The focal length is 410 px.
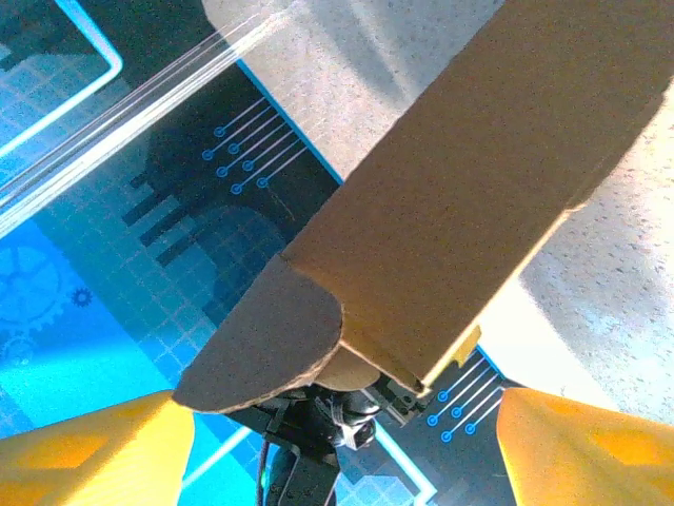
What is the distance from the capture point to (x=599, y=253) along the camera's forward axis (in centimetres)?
24.6

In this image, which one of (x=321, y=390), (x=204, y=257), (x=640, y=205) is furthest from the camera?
(x=204, y=257)

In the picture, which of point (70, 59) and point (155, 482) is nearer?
point (155, 482)

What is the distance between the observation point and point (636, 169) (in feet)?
0.61

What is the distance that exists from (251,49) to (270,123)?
0.517 feet

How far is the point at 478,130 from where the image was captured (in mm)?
91

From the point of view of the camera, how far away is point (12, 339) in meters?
0.63

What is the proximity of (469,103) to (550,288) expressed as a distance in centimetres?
27.7

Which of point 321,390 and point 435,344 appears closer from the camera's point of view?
point 435,344

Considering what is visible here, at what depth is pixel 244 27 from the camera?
0.50m

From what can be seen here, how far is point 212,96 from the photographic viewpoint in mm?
685

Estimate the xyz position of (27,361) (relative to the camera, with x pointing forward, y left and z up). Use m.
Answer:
(0.629, 0.479, -0.160)

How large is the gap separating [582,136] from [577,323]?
28.6 centimetres

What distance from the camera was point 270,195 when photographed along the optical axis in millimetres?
682

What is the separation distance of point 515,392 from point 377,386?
195 millimetres

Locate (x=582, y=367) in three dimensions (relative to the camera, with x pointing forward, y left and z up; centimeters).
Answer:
(37.4, -22.3, -10.1)

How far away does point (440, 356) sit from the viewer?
83 millimetres
